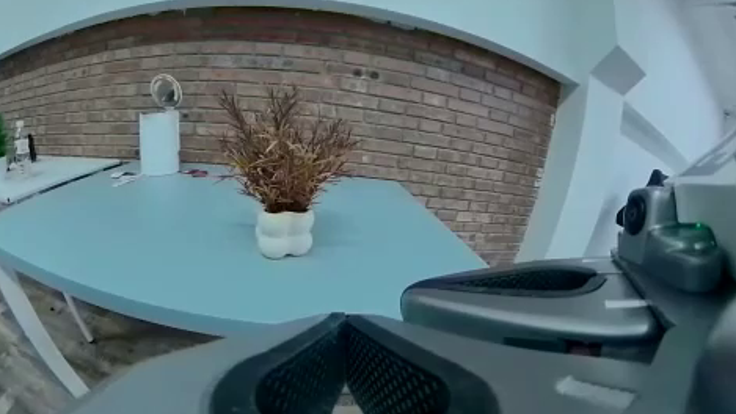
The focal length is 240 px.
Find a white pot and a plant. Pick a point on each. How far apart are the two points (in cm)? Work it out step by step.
White pot: at (283, 234), depth ≈ 35.4 cm
Plant: at (283, 156), depth ≈ 30.0 cm
Difference in the image plane ≈ 11.0 cm
Depth difference = 35.4 - 30.0 = 5.4 cm
Distance = √(difference in the image plane² + depth difference²) = √(11.0² + 5.4²) = 12.3 cm
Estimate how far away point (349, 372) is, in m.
0.097
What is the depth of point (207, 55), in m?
0.802
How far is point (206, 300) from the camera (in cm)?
25.8
